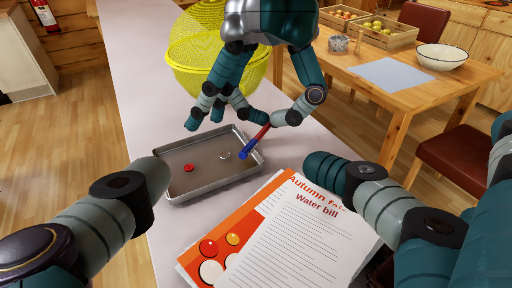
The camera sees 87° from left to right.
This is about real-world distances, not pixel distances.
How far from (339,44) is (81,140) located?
237.0 cm

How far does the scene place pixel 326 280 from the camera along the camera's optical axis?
0.361 m

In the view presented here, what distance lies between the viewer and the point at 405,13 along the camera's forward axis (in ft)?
7.783

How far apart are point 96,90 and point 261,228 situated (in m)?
3.469

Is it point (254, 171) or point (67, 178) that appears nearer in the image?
point (254, 171)

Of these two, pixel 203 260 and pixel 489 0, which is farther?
pixel 489 0

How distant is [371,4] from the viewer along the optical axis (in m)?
3.912

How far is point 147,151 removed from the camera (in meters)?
0.620

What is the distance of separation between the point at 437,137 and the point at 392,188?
5.792ft

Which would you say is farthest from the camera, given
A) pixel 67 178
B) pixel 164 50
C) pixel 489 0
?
pixel 489 0

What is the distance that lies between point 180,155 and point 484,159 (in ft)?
5.347

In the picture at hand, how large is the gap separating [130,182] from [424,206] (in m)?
0.161

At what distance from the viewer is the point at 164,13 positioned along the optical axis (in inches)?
59.85

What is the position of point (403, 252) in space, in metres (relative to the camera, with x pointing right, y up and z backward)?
(0.065, -0.048, -0.118)

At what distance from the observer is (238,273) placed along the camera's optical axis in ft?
1.221

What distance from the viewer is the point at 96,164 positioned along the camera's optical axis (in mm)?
2231

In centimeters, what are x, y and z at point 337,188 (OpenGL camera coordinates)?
(5.4, -2.9, -17.8)

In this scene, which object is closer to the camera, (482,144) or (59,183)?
(482,144)

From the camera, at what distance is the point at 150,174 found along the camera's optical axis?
0.177 metres

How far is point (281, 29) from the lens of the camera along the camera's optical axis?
15.13 inches

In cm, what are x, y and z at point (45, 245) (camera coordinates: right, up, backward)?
(-8.6, -4.2, -11.0)

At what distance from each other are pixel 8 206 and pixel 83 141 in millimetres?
743

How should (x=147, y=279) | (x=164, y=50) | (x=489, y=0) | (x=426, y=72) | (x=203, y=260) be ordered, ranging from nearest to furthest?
(x=203, y=260) < (x=164, y=50) < (x=147, y=279) < (x=426, y=72) < (x=489, y=0)
